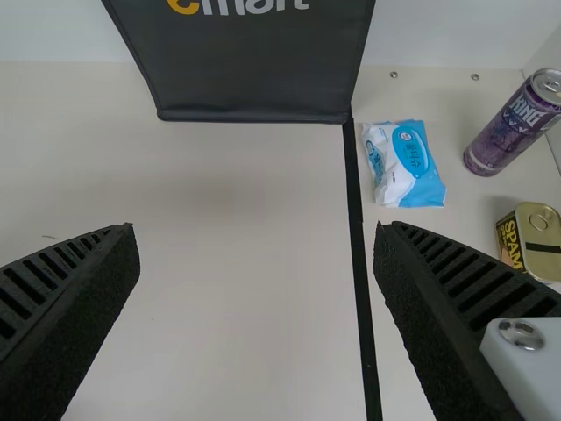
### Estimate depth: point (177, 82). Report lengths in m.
Roughly 0.472 m.

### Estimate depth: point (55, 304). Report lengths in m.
Roughly 0.075 m.

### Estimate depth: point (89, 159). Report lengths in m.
Roughly 0.505 m.

